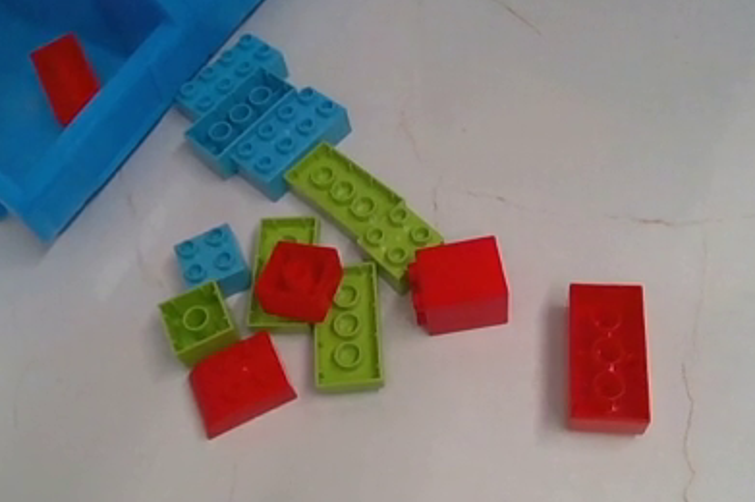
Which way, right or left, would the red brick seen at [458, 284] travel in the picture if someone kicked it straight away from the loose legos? Right
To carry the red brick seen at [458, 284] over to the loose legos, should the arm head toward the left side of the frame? Yes
